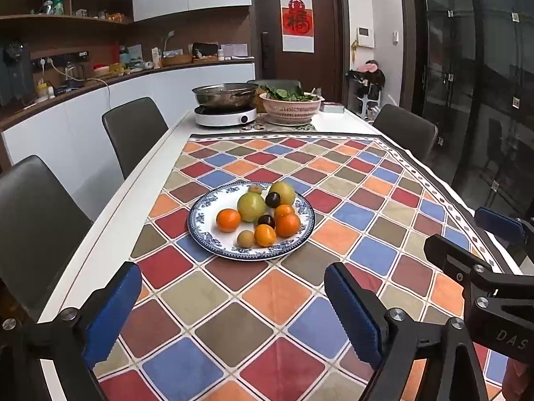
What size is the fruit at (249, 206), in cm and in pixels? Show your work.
Real span ≈ 4.6 cm
Edge pixels: (239, 213), (262, 198)
Span in pixels = √((262 - 239)² + (213 - 198)²) = 27 px
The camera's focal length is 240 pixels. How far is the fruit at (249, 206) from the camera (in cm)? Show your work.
Distance = focal length × real span / span in pixels = 240 × 4.6 / 27 = 40.9 cm
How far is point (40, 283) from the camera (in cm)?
53.3
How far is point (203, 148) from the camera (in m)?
0.724
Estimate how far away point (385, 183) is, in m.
0.501
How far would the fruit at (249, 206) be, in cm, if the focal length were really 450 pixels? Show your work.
Distance = focal length × real span / span in pixels = 450 × 4.6 / 27 = 76.7 cm
